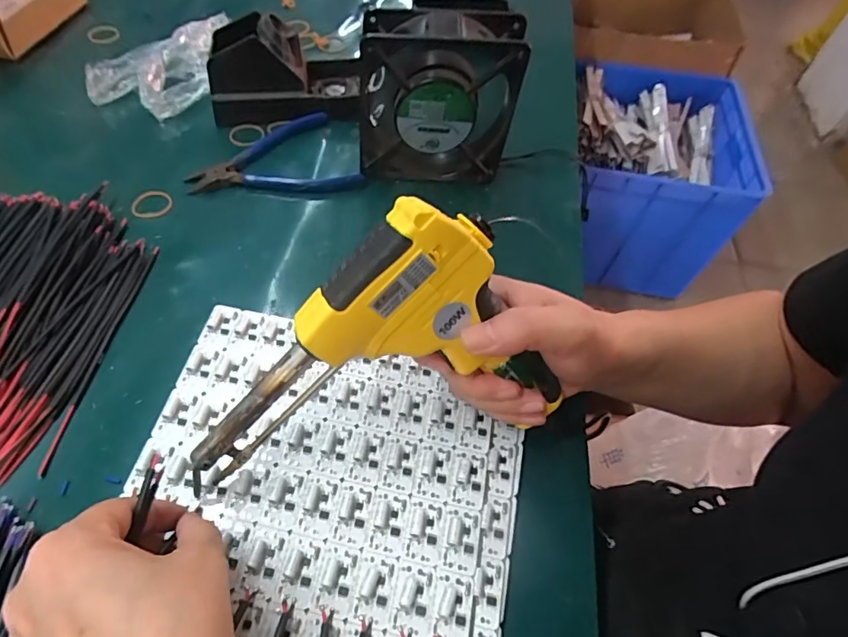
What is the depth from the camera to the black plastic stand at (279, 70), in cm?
47.9
